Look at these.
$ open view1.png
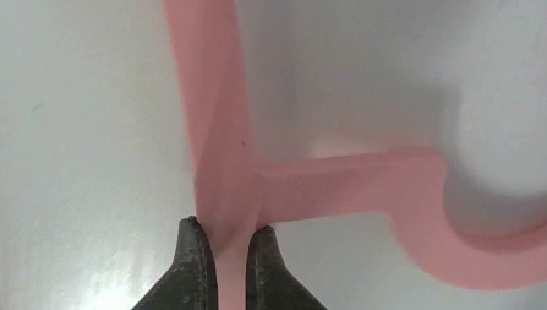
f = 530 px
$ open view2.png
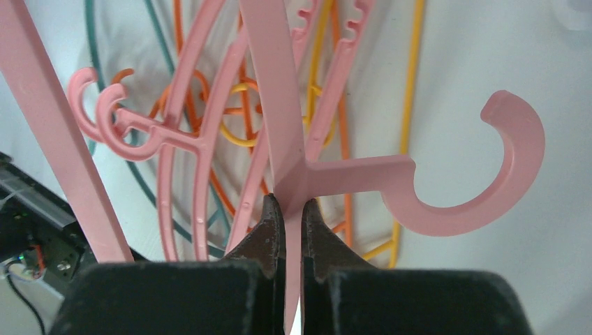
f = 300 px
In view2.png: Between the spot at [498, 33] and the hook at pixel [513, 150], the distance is 16 centimetres.
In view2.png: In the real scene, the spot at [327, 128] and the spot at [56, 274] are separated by 47 centimetres, point to point.
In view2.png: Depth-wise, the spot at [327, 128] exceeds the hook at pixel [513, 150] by 13 centimetres.
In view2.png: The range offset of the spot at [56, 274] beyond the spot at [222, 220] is 10 centimetres.
